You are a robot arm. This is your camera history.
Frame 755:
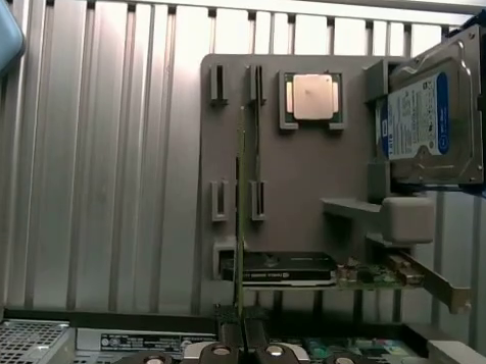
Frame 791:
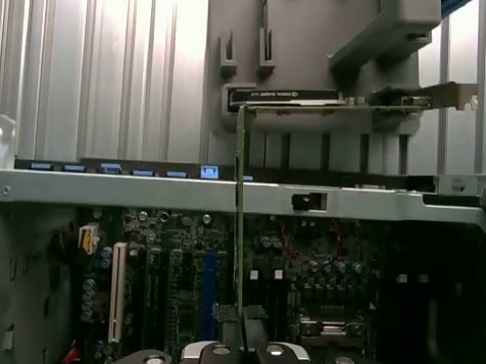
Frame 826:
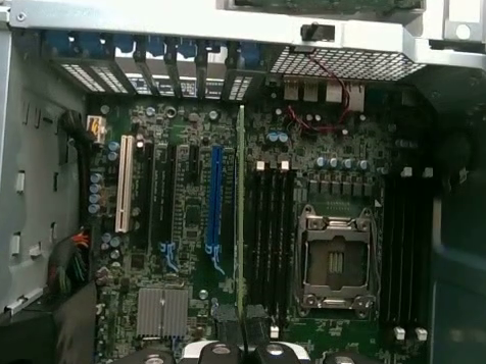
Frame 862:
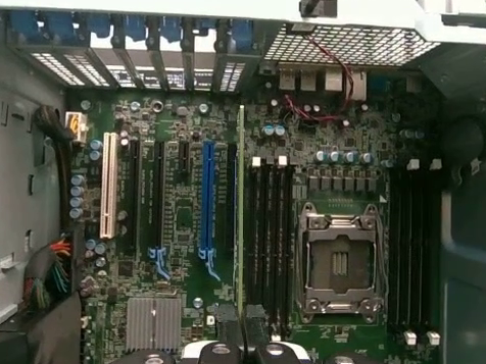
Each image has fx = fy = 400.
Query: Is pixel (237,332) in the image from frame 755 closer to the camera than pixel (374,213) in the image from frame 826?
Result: yes
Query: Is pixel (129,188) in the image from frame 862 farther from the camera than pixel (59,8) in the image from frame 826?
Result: yes
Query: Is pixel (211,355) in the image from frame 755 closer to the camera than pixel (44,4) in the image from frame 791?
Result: yes
